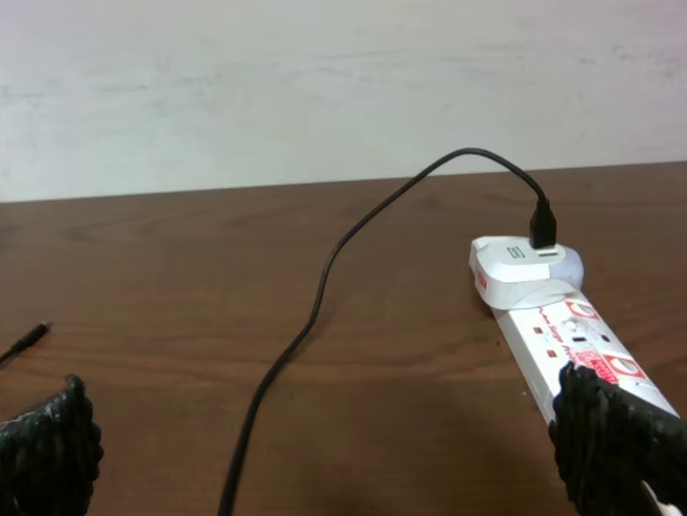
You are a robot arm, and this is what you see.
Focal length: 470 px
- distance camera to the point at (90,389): 12.6 inches
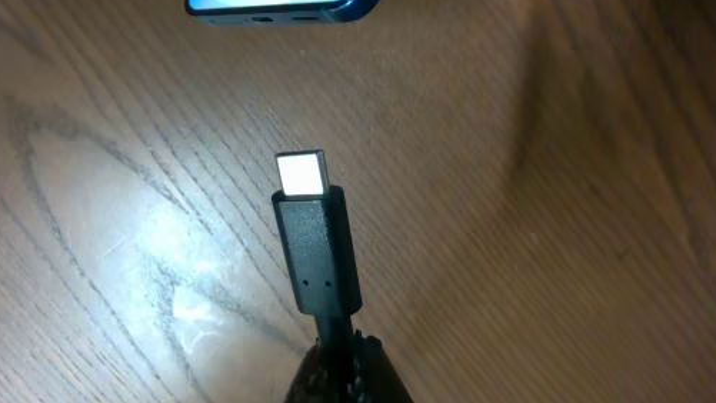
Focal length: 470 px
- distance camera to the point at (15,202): 9.5 inches
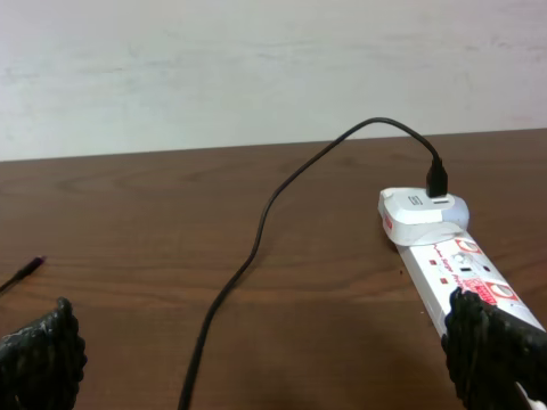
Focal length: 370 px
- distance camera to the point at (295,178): 19.9 inches
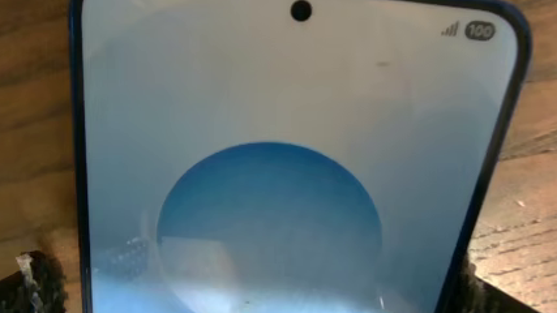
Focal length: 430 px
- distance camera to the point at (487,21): 2.8 inches
